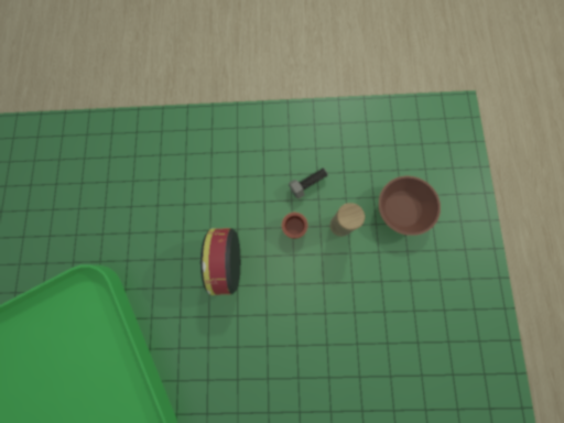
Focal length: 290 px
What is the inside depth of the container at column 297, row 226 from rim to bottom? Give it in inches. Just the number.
0.8
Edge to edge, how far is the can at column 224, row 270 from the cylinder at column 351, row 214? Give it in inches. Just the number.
5.1
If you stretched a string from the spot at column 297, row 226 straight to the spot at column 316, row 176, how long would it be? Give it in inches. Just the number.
3.0
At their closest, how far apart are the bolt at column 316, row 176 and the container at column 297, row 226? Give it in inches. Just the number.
0.9
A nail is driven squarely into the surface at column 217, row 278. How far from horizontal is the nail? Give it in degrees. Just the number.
60
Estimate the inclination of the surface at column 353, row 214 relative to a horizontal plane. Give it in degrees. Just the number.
0
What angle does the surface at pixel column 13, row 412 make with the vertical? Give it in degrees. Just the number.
90
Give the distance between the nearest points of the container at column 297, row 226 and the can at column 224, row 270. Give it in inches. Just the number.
2.4
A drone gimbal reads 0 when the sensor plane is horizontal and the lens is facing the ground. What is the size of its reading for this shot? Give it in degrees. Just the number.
12
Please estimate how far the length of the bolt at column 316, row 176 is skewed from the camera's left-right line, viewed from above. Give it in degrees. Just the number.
31
